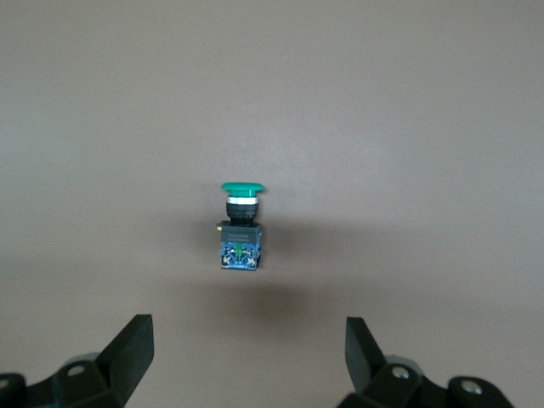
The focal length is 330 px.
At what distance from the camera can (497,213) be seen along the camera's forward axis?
30.4 centimetres

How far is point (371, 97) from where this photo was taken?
1.004ft

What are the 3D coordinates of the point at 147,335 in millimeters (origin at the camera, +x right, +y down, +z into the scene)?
(-56, 57, 144)

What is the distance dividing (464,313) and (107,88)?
0.405 metres

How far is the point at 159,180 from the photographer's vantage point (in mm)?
319

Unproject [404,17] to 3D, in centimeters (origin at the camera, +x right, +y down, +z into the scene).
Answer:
(12.0, -17.4, 30.2)

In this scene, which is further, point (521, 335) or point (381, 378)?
point (521, 335)

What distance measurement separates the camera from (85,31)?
31.8cm

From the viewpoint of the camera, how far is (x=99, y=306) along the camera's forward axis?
0.327 meters

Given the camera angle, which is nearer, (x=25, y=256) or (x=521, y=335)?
(x=521, y=335)

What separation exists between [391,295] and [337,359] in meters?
0.081

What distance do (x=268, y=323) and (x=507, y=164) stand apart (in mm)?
269

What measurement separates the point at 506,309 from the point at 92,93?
0.448 m

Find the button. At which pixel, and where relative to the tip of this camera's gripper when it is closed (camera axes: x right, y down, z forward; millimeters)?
(240, 224), offset (-20, -42, 130)

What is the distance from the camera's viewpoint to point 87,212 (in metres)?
0.324

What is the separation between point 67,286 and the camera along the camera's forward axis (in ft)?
1.076

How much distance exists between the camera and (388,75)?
0.998 ft

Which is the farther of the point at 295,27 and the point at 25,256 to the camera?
the point at 25,256
